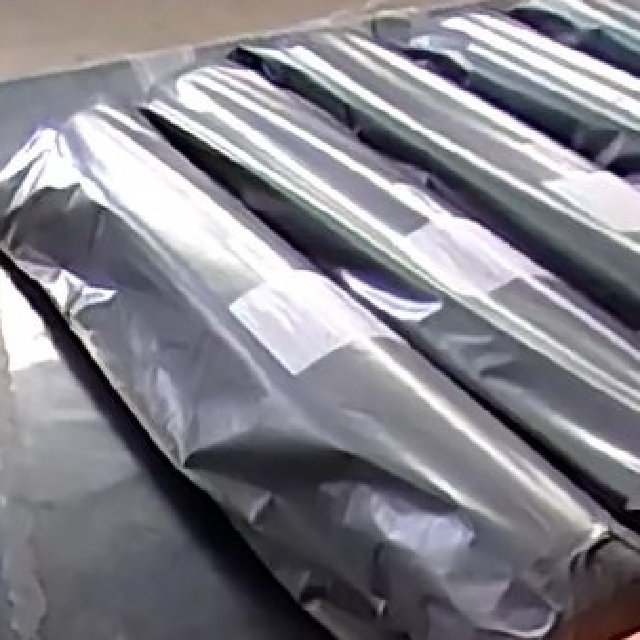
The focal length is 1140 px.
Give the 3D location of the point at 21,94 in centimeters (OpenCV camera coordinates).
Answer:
(-33.6, -25.3, 130.2)

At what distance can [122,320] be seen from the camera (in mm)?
894

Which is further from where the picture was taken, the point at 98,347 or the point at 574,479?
the point at 98,347

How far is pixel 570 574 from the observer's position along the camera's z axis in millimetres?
587

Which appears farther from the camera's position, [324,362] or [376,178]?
[376,178]

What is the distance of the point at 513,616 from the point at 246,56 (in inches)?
30.11

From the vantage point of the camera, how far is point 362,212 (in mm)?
904

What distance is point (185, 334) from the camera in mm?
836

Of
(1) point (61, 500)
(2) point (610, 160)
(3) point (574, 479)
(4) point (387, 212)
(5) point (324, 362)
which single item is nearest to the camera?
(3) point (574, 479)

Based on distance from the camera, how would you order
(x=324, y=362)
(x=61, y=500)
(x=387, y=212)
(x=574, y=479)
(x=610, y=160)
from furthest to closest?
(x=610, y=160)
(x=387, y=212)
(x=61, y=500)
(x=324, y=362)
(x=574, y=479)

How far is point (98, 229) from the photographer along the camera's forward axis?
0.978 meters

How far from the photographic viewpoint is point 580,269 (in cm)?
83.2

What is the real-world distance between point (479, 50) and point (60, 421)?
1.867 feet

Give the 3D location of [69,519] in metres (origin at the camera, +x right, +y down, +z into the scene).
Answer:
(-0.178, 0.141, 0.799)

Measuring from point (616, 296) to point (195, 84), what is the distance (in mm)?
503

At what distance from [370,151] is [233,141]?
127 mm

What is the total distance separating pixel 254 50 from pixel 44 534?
24.13 inches

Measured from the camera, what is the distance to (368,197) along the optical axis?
3.017 feet

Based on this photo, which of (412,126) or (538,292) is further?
(412,126)

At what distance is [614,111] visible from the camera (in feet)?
3.367

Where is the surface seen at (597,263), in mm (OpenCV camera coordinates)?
(200, -40, 835)

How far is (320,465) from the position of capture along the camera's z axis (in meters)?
0.703

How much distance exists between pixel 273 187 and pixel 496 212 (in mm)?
186
